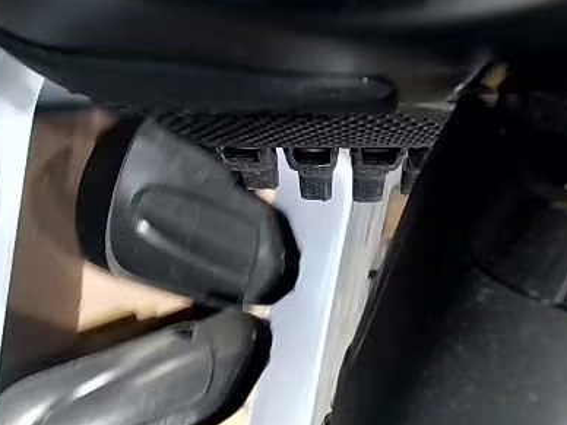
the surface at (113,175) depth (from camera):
33 centimeters
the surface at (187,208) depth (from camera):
38 centimeters
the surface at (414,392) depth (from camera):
7 centimeters
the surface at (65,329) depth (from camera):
36 centimeters
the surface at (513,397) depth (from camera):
7 centimeters
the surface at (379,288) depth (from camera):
8 centimeters
